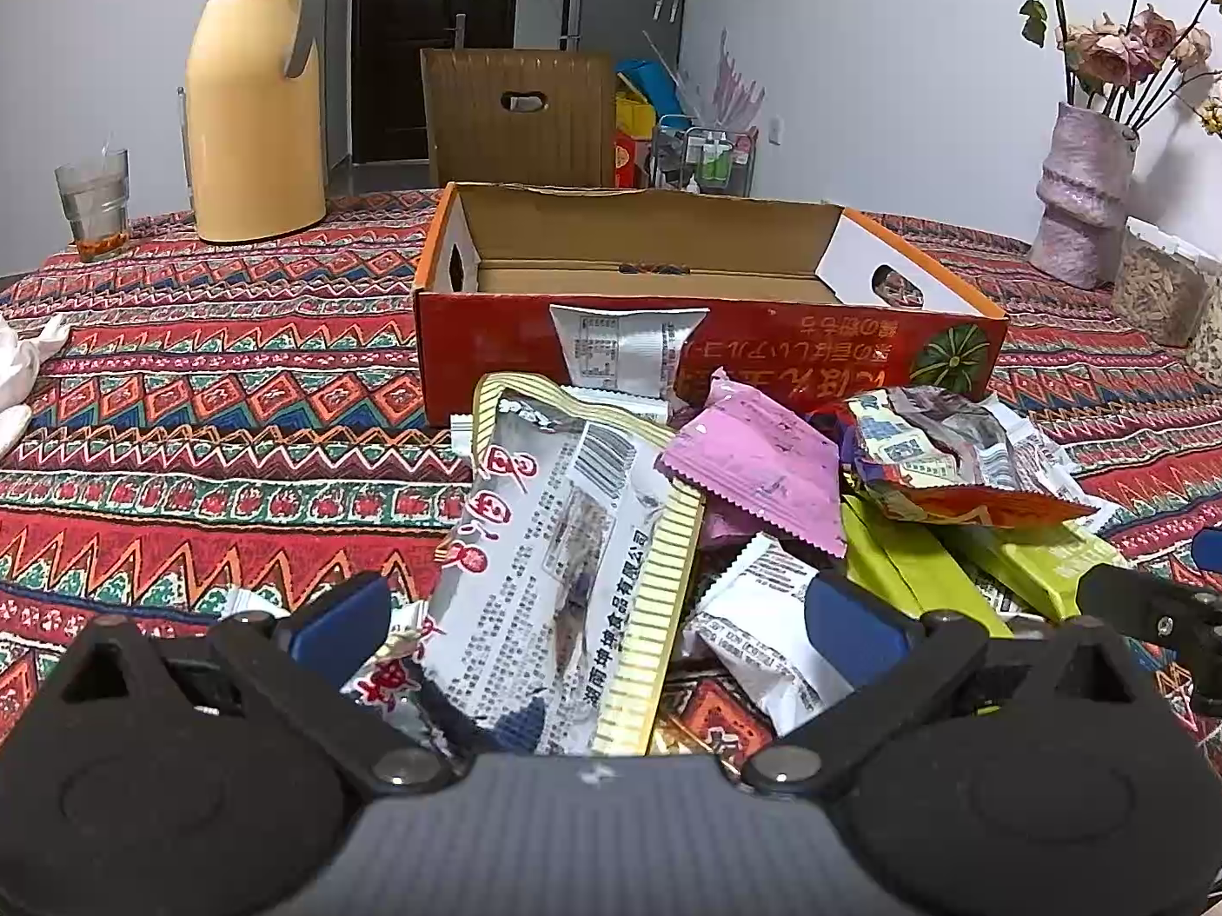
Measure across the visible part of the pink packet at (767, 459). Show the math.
Real size ~ 6.6 cm
Endpoints: (689, 420), (840, 497)
Size in pixels = sqrt((840 - 689)**2 + (497 - 420)**2) = 169 px
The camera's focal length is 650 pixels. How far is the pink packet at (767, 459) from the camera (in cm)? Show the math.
Depth = focal length * real size / size in pixels = 650 * 6.6 / 169 = 25.4 cm
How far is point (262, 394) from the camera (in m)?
0.320
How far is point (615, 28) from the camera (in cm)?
269.1
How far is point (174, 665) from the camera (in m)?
0.077
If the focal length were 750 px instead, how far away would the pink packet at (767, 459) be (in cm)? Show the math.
Depth = focal length * real size / size in pixels = 750 * 6.6 / 169 = 29.3 cm
